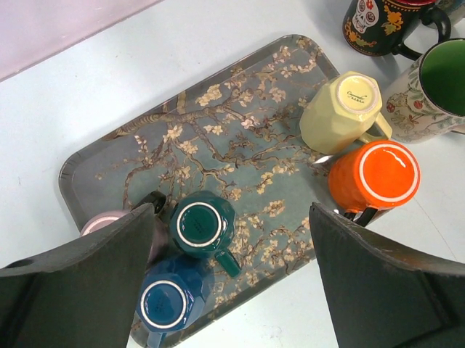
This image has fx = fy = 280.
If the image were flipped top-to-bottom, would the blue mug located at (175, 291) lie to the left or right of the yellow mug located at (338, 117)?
left
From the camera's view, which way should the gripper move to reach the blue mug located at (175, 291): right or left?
left
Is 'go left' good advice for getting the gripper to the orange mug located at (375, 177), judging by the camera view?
no
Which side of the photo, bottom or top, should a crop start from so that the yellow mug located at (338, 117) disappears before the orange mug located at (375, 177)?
top
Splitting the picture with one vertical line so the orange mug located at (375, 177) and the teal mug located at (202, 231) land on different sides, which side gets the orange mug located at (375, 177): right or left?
right
